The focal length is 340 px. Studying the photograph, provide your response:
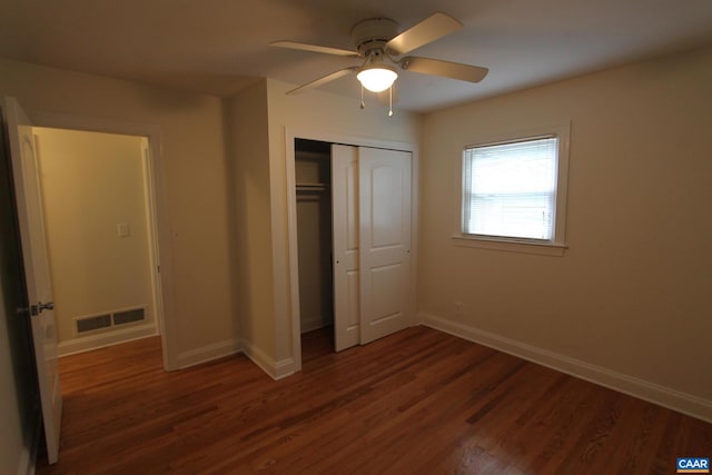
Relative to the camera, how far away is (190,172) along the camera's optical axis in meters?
2.97

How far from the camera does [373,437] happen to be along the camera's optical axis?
213 centimetres

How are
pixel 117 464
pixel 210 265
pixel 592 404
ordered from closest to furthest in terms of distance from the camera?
pixel 117 464 → pixel 592 404 → pixel 210 265

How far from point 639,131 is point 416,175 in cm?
192

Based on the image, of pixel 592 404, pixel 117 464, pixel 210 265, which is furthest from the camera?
pixel 210 265

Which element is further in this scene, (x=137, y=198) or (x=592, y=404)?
(x=137, y=198)

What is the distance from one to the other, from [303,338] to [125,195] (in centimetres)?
239

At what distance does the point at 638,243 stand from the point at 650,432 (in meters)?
1.24

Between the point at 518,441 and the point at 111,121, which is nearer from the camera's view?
the point at 518,441

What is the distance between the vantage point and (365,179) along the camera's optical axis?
3314 mm

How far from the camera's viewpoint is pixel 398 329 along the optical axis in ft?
12.5

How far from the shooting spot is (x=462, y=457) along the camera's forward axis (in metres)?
1.96

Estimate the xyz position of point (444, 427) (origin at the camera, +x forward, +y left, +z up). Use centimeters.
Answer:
(221, -57, -124)

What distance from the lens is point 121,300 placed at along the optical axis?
3598 mm

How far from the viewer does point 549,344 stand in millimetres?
2971

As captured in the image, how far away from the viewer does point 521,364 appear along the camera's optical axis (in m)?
3.02

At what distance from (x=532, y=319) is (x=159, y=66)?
11.8 ft

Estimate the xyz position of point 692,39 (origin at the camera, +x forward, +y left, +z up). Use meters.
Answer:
(2.03, -2.00, 1.18)

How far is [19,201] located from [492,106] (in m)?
3.50

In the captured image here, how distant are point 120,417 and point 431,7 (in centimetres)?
316

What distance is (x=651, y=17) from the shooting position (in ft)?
5.81

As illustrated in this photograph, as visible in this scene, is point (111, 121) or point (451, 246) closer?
point (111, 121)

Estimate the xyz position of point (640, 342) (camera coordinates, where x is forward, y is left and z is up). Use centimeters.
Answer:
(250, -208, -77)
